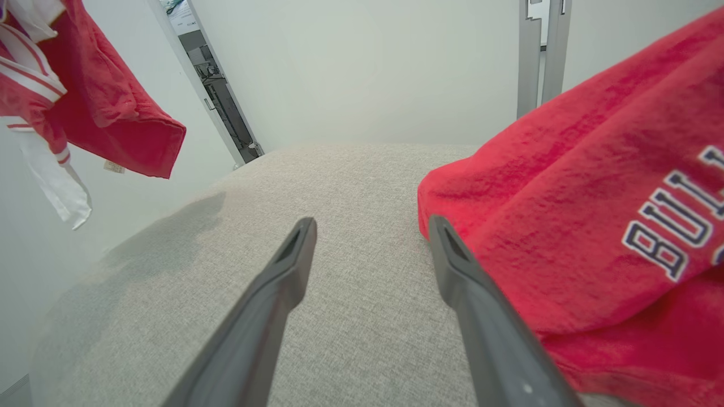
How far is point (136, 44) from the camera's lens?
68.6cm

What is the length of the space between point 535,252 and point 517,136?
0.195ft

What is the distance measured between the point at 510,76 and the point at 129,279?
2.298 feet

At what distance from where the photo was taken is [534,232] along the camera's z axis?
0.125 m

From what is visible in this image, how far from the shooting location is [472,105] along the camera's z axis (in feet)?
2.048

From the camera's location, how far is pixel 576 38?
463 millimetres

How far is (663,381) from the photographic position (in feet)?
0.311

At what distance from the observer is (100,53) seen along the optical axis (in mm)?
272

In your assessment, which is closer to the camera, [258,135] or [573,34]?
[573,34]

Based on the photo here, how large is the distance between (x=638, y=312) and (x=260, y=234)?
0.953 feet

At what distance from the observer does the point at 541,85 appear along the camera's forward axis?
0.533 m

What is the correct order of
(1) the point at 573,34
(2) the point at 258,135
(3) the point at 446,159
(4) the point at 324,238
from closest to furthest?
(4) the point at 324,238
(3) the point at 446,159
(1) the point at 573,34
(2) the point at 258,135

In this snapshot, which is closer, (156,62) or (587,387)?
(587,387)

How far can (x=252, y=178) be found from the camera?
1.477ft

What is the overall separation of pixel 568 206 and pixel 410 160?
25.2cm

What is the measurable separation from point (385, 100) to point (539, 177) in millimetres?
666

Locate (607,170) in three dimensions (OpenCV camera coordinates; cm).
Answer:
(9.4, -1.2, 10.4)

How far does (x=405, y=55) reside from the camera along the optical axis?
0.640 metres

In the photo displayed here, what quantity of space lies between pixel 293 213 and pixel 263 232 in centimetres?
3.7

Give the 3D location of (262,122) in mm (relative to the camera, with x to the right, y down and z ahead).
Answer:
(-385, -312, 1081)

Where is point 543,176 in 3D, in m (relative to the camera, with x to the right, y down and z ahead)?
(0.079, -0.012, 0.120)

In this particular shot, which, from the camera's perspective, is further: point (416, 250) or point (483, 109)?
point (483, 109)

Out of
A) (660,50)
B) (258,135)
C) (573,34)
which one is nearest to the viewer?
(660,50)
